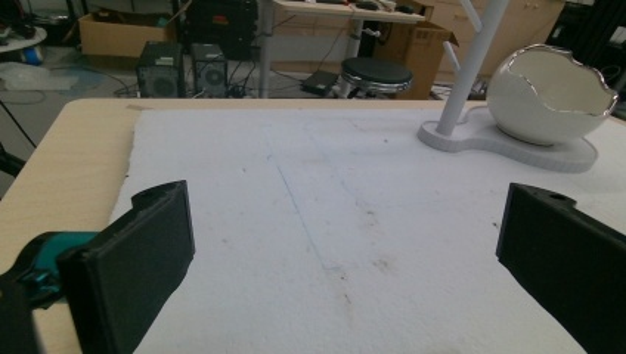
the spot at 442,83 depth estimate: 266.7 centimeters
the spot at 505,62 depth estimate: 42.0 centimeters
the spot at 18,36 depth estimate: 238.4 centimeters
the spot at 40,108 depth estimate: 179.7 centimeters
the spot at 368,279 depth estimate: 22.0 centimeters
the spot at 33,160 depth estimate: 30.8 centimeters
